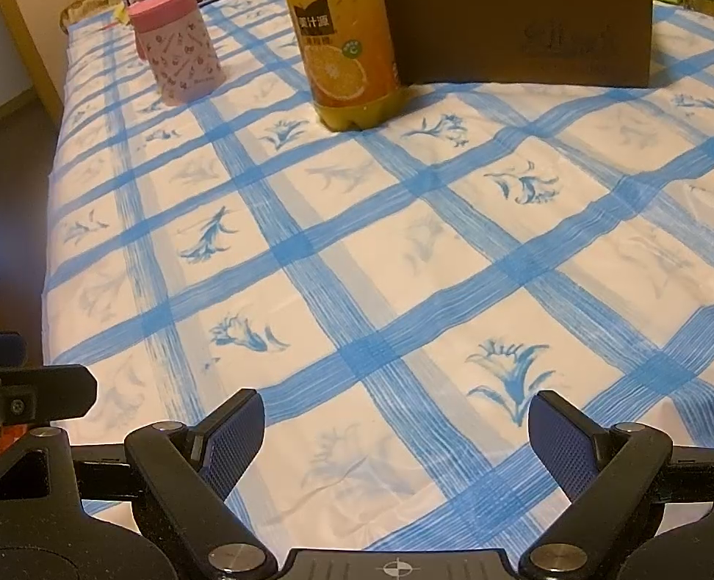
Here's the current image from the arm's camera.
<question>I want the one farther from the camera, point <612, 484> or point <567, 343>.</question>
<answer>Point <567, 343>.</answer>
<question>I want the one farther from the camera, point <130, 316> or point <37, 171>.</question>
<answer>Point <37, 171>.</answer>
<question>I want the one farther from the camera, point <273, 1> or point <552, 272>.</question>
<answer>Point <273, 1>.</answer>
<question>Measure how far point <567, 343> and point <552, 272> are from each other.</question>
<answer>Roughly 55 mm.</answer>
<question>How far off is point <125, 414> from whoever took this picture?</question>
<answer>Roughly 320 mm.</answer>
